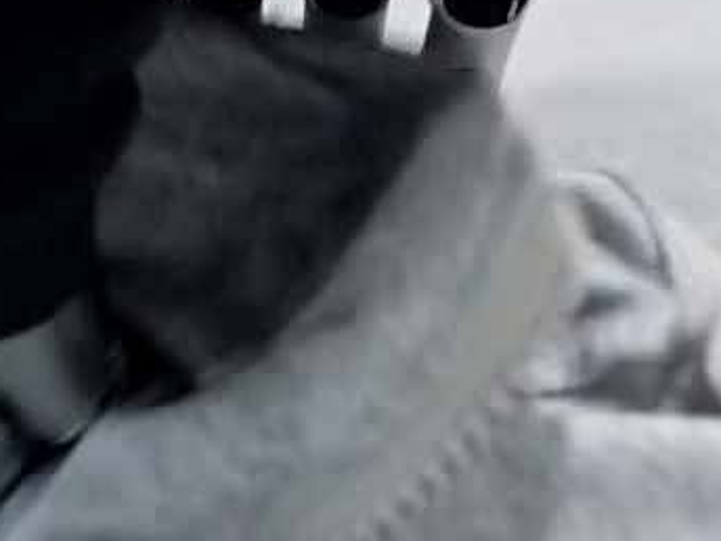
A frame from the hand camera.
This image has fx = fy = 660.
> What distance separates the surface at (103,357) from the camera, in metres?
Its depth is about 0.096 metres.
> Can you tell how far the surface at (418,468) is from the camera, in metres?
I'd estimate 0.107 metres.
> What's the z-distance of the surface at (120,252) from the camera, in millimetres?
Approximately 105 millimetres.
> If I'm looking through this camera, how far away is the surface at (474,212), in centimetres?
I'd estimate 10.8 centimetres.
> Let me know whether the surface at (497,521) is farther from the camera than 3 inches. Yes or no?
Yes
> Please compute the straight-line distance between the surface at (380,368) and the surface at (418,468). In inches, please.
I get 0.8 inches.
